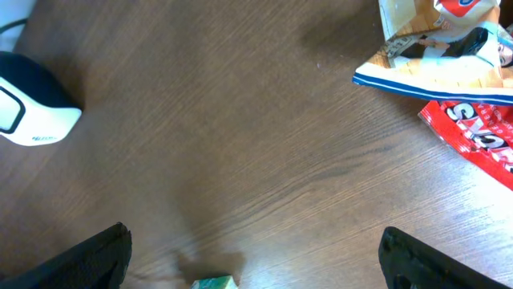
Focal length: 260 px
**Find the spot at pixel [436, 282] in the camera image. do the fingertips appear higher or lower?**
higher

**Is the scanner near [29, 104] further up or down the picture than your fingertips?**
up

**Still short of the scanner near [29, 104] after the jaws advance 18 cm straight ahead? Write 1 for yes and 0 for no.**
1

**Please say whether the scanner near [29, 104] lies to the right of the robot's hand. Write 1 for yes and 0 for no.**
0

